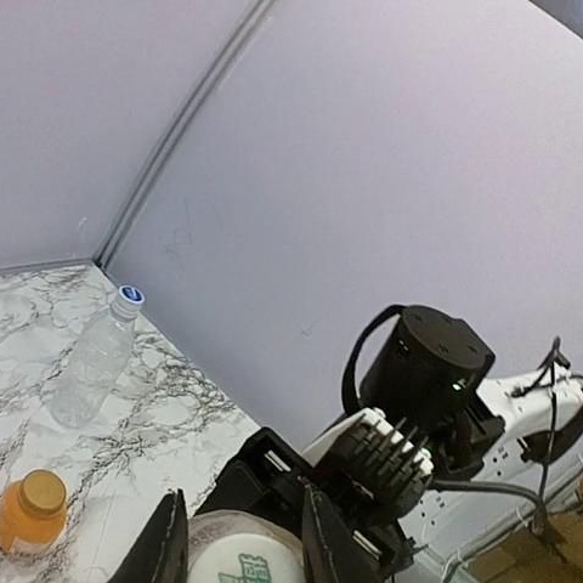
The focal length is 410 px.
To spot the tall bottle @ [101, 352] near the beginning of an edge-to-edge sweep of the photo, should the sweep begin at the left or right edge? left
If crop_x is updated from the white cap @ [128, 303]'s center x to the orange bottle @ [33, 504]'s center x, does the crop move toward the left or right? left
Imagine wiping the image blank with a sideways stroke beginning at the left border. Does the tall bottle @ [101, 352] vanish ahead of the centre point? yes
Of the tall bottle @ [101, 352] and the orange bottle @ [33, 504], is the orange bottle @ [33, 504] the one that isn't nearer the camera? no
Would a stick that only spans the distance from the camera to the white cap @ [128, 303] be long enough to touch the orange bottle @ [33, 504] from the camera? yes
